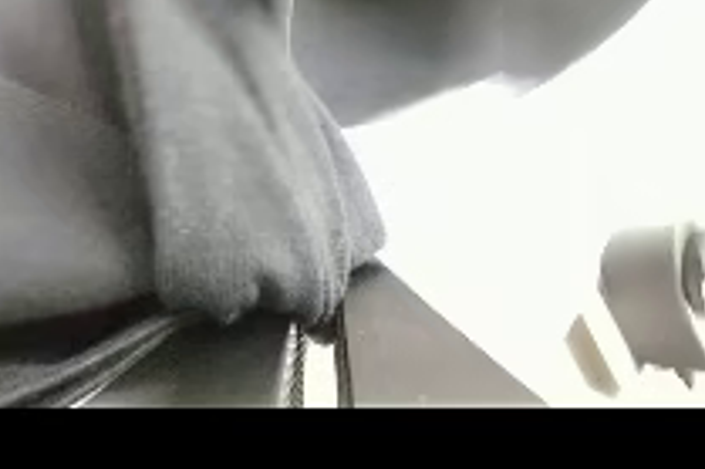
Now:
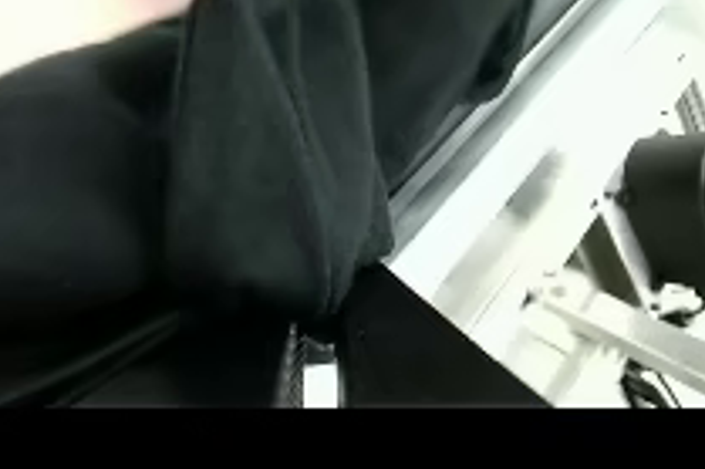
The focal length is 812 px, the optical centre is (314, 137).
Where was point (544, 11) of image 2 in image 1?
hidden
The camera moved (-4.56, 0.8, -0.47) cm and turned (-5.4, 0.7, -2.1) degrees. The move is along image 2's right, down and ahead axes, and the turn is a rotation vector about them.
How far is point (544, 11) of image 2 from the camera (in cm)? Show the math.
In image 1: hidden, so can't triangulate
Depth ≈ 66.6 cm
